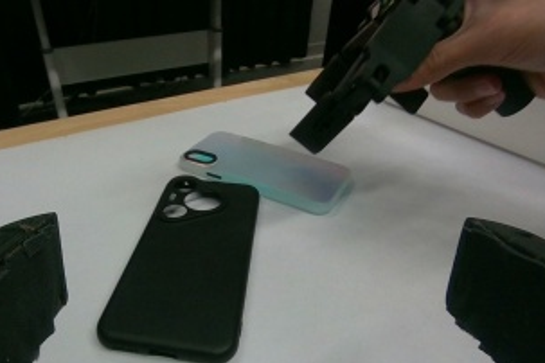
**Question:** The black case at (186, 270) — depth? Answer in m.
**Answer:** 0.243 m from the camera.

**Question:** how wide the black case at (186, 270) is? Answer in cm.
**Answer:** Best guess: 7.5 cm.

